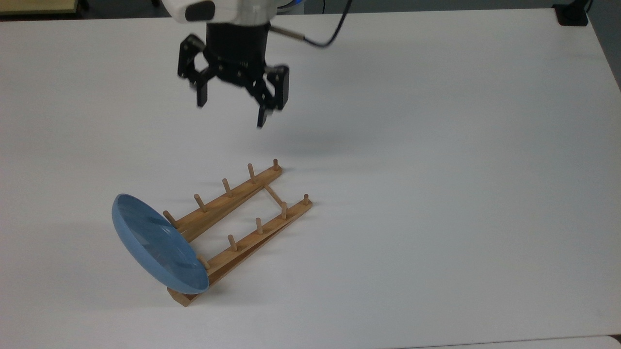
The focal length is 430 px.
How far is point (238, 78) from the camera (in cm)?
55.6
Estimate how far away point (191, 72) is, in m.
0.59
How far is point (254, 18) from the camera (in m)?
0.48
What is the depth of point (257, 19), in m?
0.48
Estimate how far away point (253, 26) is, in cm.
50.3
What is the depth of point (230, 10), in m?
0.46
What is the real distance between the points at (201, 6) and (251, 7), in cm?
5.2
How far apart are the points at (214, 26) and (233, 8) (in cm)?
4.6
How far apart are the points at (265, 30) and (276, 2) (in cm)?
4.1
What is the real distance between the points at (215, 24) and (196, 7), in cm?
4.8
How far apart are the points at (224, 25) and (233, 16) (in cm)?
2.8
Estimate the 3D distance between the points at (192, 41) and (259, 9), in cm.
12.9
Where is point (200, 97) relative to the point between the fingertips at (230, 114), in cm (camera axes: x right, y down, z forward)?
-4.0, -2.1, -1.8
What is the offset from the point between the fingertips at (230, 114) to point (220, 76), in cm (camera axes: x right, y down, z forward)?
-0.3, -4.2, -5.7
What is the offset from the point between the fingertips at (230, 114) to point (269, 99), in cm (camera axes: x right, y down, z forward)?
6.1, -1.4, -4.0
